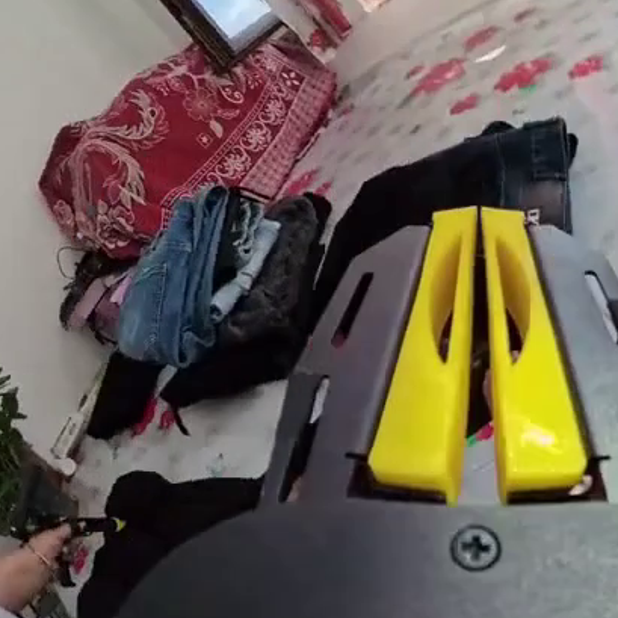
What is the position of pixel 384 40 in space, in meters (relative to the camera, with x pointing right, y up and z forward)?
(0.237, 1.033, 1.415)

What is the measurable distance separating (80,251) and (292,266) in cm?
103.7

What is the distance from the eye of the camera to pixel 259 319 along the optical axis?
77.3 centimetres

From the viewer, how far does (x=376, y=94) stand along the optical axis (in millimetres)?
1388

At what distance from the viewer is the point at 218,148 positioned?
1408 mm

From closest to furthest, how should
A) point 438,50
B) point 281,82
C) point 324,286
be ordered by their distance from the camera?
1. point 324,286
2. point 438,50
3. point 281,82

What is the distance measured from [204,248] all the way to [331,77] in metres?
1.208

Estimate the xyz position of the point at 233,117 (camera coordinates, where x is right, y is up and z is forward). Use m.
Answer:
(-0.306, 0.667, 1.460)

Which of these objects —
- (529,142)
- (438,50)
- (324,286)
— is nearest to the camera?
(529,142)

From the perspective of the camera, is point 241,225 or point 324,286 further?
point 241,225

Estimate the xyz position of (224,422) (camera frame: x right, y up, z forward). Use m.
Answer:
(-0.169, -0.217, 0.836)

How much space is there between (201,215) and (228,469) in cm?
45.7

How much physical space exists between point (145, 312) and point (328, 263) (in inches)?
15.23

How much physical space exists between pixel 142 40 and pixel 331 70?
3.381 ft

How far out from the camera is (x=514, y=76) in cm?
79.9

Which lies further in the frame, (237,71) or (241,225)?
(237,71)

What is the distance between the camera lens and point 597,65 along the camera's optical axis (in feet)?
1.942

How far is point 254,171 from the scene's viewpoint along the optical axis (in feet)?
4.742

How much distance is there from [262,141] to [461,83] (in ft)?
2.558

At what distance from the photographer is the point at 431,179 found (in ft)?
1.868

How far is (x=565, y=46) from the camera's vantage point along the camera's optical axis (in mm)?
710

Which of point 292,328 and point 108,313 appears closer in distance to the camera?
point 292,328

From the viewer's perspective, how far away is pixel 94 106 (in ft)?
5.519
